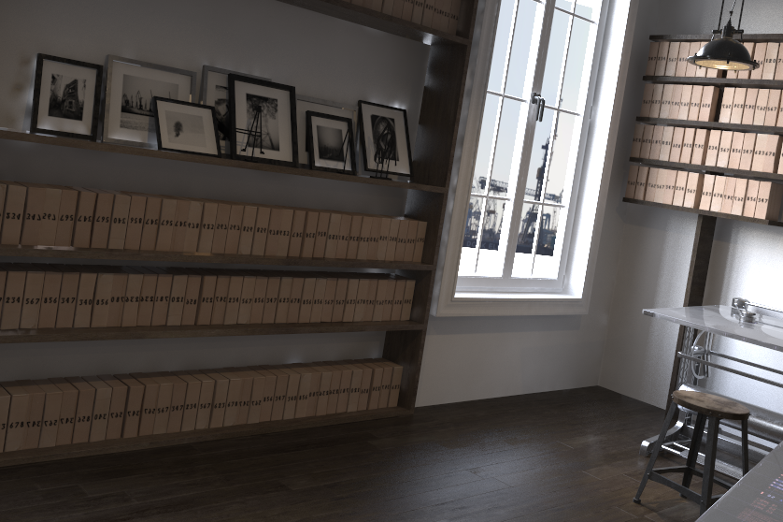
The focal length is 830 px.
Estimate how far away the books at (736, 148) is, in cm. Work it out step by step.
Edges: (740, 132), (732, 168)
True size ≈ 22.9 cm
Apparent size = √((740 - 732)² + (168 - 132)²) = 37 px
Distance = focal length · true size / apparent size = 830 · 22.9 / 37 = 513.7 cm
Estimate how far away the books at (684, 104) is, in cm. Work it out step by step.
Edges: (687, 85), (682, 119)
True size ≈ 22.6 cm
Apparent size = √((687 - 682)² + (119 - 85)²) = 34 px
Distance = focal length · true size / apparent size = 830 · 22.6 / 34 = 551.7 cm
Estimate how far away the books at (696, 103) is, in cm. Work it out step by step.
Edges: (698, 85), (692, 120)
True size ≈ 22.3 cm
Apparent size = √((698 - 692)² + (120 - 85)²) = 36 px
Distance = focal length · true size / apparent size = 830 · 22.3 / 36 = 514.1 cm
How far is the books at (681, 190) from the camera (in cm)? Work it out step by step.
Edges: (683, 171), (677, 205)
True size ≈ 22.6 cm
Apparent size = √((683 - 677)² + (205 - 171)²) = 35 px
Distance = focal length · true size / apparent size = 830 · 22.6 / 35 = 535.9 cm
